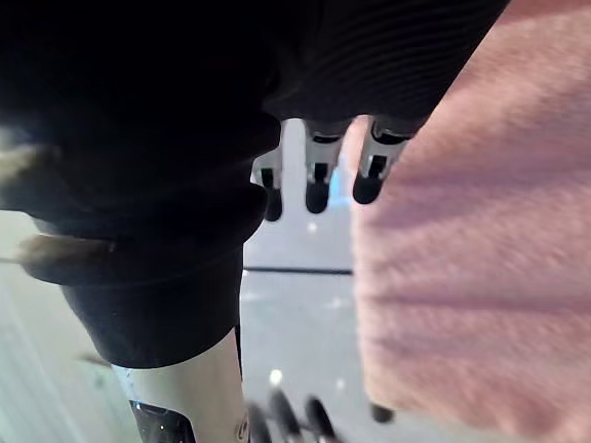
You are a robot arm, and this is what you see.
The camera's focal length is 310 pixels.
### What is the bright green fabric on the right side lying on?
The fabric on the right is pink rather than green, and it appears to be on a smooth grey surface.

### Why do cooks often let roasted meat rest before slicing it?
Resting helps the meat hold on to more of its juices when it is cut.

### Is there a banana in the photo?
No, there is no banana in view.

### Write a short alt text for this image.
A close-up from a robot's wrist shows black and silver mechanical fingers beside a soft pink cloth on a grey surface.

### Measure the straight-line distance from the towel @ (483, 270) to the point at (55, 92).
0.231 m

